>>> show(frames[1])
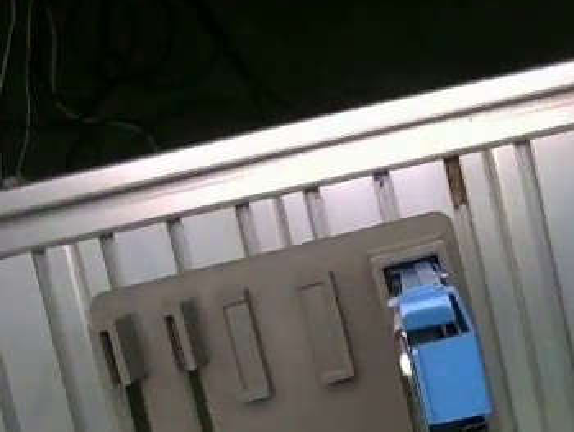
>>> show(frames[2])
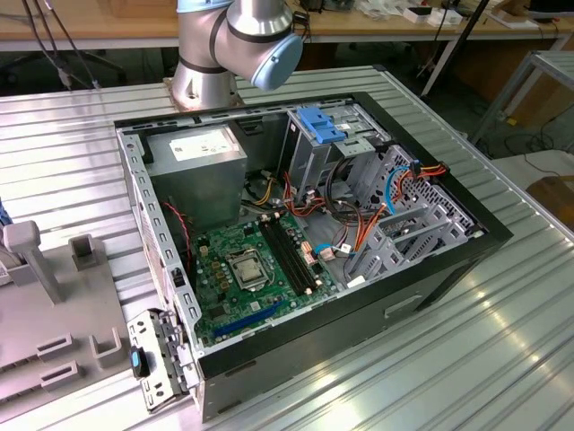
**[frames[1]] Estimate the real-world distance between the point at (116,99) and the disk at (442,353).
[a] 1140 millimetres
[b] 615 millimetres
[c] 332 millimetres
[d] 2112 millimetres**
[a] 1140 millimetres

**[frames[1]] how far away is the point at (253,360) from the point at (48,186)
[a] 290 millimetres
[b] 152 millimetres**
[b] 152 millimetres

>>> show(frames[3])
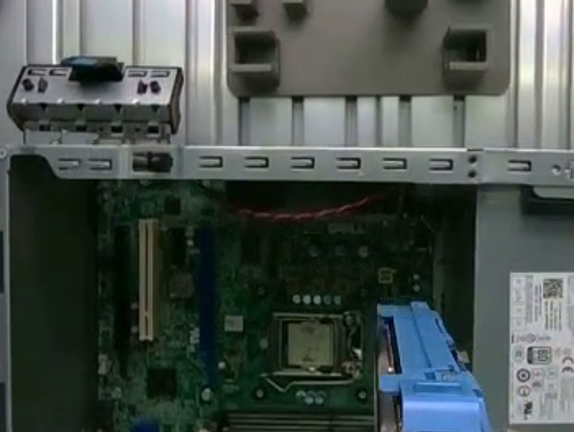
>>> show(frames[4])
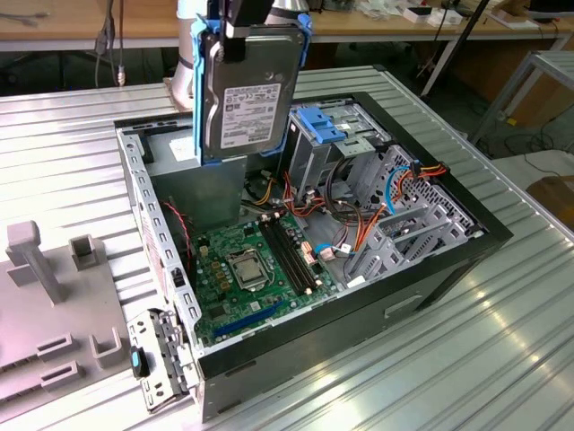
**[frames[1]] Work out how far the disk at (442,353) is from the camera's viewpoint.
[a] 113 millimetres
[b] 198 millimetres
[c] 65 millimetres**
[b] 198 millimetres

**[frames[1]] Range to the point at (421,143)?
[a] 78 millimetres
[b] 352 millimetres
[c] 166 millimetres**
[b] 352 millimetres

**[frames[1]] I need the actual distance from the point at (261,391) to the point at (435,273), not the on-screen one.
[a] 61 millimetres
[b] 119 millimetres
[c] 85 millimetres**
[b] 119 millimetres

